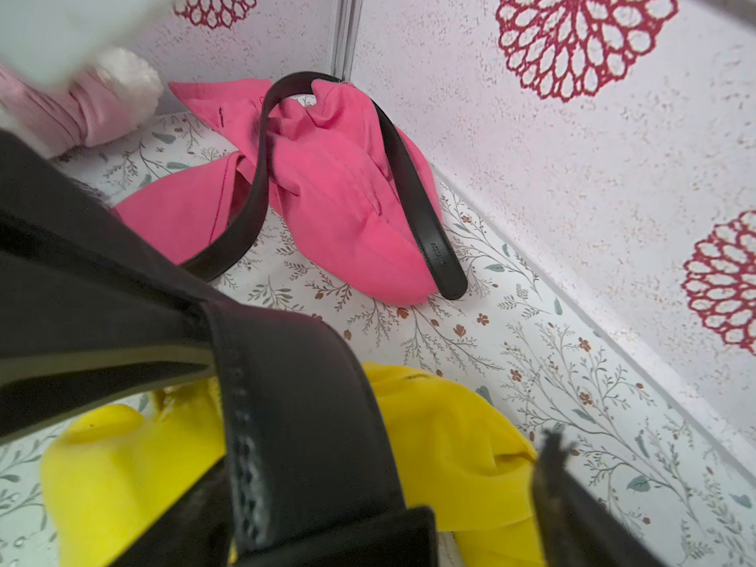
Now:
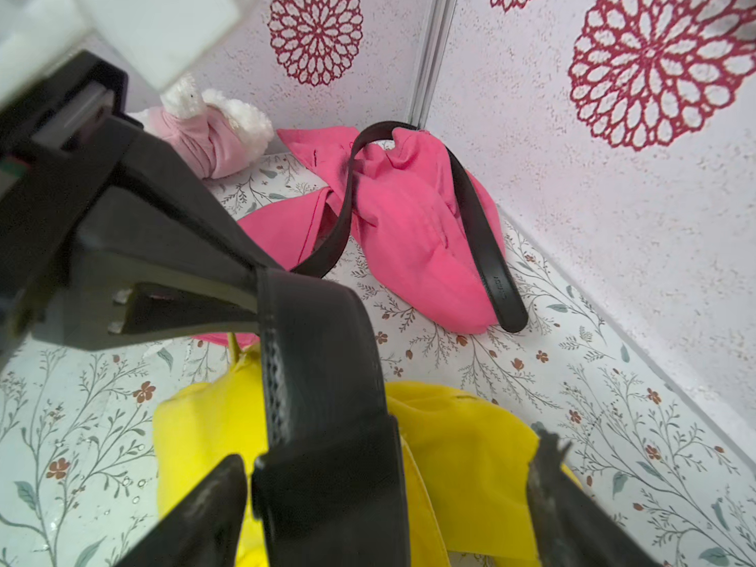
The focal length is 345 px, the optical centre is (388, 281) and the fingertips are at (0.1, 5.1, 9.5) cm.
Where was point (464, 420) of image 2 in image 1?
[419, 401]
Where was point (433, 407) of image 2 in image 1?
[387, 391]
